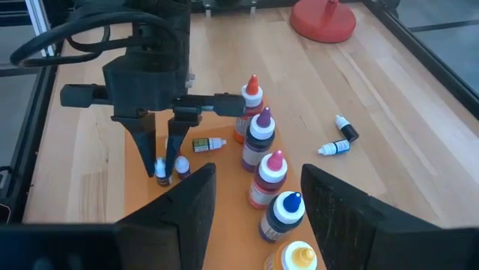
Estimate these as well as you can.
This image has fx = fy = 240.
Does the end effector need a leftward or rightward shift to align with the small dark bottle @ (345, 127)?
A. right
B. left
A
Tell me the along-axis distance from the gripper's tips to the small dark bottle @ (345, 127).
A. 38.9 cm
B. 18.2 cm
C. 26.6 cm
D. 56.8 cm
C
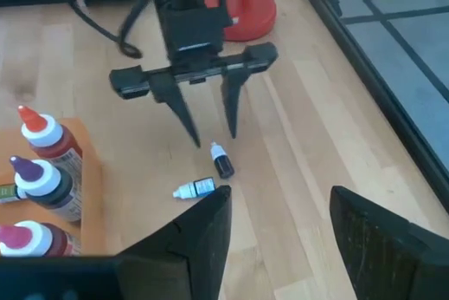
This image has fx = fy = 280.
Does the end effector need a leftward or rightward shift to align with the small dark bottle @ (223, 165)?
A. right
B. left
B
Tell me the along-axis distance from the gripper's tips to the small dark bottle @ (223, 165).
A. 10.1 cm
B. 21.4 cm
B
